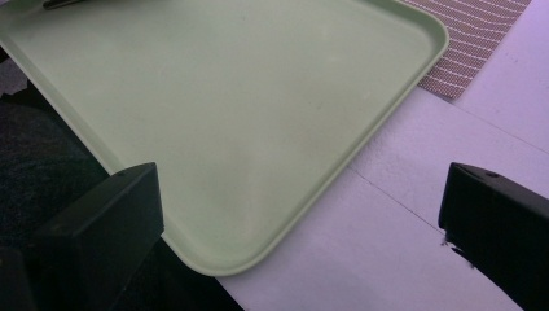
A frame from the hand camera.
what depth is the point at <272, 222> at
1. 17.4 centimeters
2. 33.1 centimeters
1

how much deeper in the frame is the point at <101, 40> than the point at <20, 179>
1. 12.7 centimeters
2. 3.6 centimeters
3. 8.4 centimeters
4. 5.5 centimeters
3

Compute the depth of the point at <302, 227> in camera coordinates.
1. 17.3 centimeters
2. 8.2 centimeters
1

Please verify whether the lens is less than 13 centimeters from the point at <88, 97>.
1. No
2. Yes
1

How far away does the point at <192, 193> sit from the point where this was shot?
1. 31.0 centimeters
2. 6.9 centimeters
3. 11.3 centimeters
4. 18.8 centimeters
4

How far is the point at <20, 179> away from the point at <302, 227>?
1. 40.2 centimeters
2. 19.1 centimeters
2

